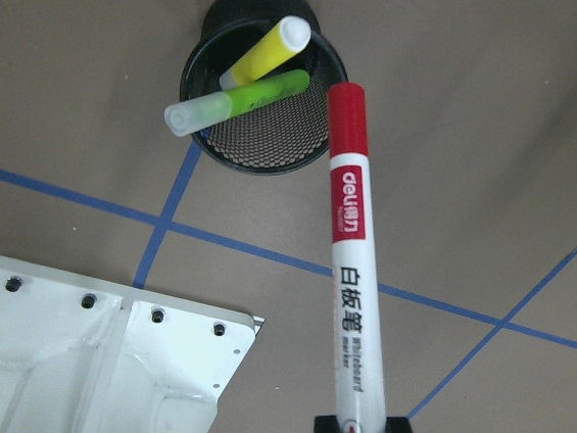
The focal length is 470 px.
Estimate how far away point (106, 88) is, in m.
0.333
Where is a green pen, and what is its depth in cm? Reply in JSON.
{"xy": [187, 116], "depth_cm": 22.7}
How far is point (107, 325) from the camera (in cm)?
43.6
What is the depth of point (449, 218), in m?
0.446
